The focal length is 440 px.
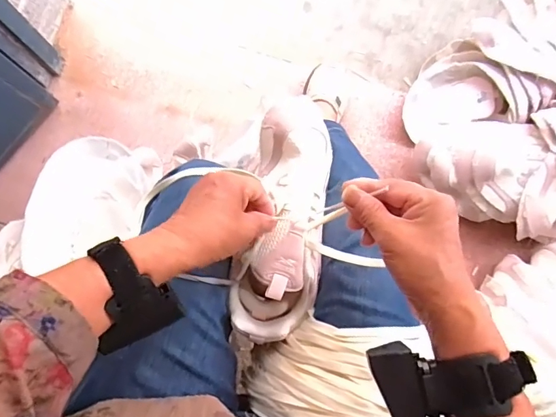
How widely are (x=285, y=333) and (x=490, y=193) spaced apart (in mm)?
539

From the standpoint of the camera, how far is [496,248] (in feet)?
2.899

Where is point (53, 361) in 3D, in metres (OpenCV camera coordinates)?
(-0.139, 0.095, 0.273)

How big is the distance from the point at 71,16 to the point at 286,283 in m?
0.854

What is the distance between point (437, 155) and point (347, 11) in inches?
16.41

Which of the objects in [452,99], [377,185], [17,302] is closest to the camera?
[17,302]

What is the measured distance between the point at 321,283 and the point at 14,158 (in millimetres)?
736

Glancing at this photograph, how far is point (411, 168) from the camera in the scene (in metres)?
0.878

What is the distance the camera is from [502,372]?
26.7 cm

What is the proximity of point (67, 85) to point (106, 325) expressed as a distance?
2.563ft

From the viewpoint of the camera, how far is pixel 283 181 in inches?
17.58

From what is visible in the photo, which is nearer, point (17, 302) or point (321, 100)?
point (17, 302)

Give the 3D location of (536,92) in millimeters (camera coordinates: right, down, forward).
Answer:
(486, -218, 830)

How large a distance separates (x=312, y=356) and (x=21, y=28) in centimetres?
77.3

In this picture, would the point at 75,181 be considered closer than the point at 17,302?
No

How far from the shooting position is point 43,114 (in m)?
0.900

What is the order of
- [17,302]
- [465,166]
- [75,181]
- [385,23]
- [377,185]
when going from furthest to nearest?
[385,23] > [465,166] > [75,181] > [377,185] > [17,302]

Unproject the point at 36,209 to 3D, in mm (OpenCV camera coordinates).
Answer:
(-293, 1, 536)

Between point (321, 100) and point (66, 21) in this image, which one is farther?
point (66, 21)

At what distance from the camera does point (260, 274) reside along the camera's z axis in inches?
16.57

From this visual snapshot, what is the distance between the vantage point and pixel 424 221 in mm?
305

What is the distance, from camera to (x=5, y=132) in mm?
840

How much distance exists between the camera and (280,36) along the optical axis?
3.258 ft
